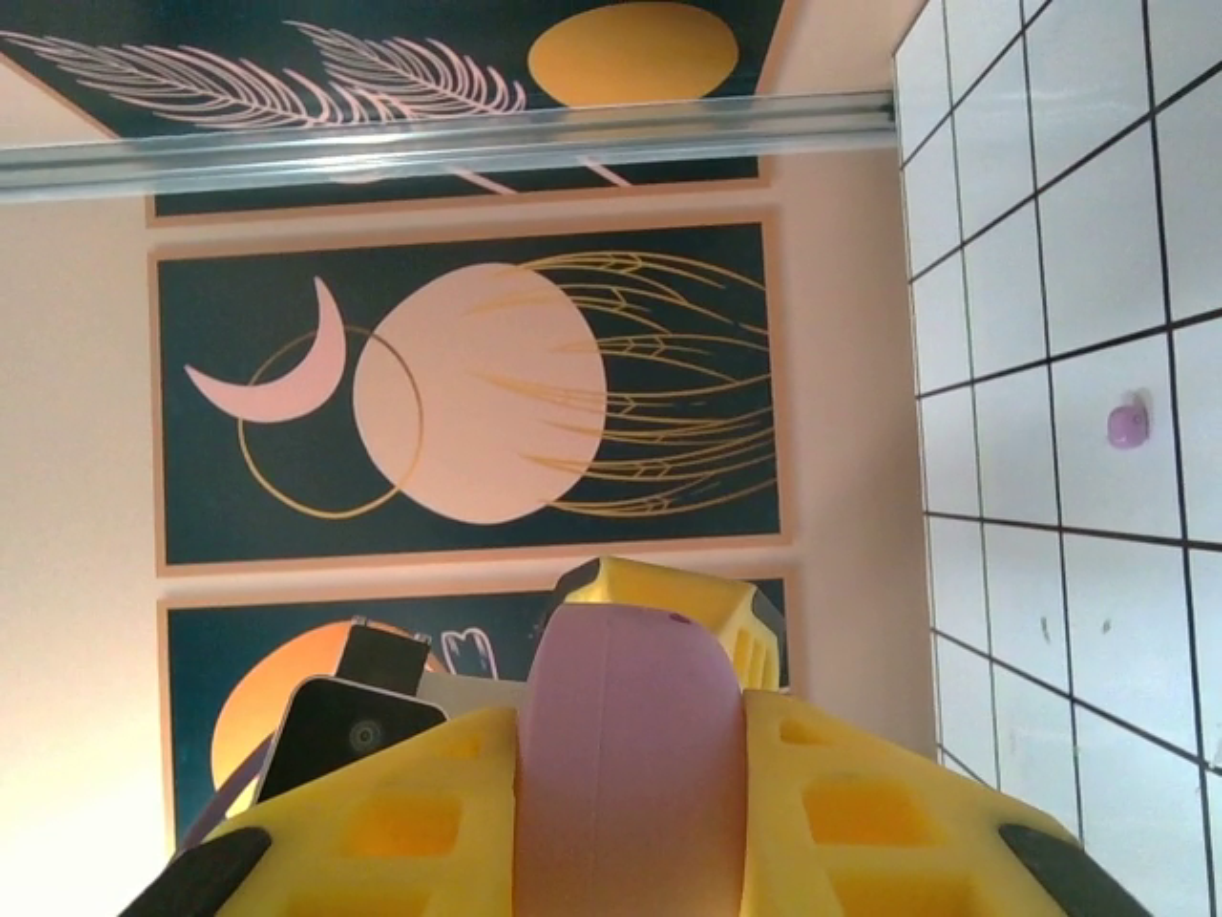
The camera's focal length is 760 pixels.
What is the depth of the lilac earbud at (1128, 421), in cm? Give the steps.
Real size ≈ 2.4 cm
Edges: (1128, 400), (1128, 447)
Size in the image = 447 - 400 = 47 px
Distance = focal length * real size / size in the image = 760 * 2.4 / 47 = 38.8 cm
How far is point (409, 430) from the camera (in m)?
0.750
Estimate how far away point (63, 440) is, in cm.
76.8
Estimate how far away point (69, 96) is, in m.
0.670
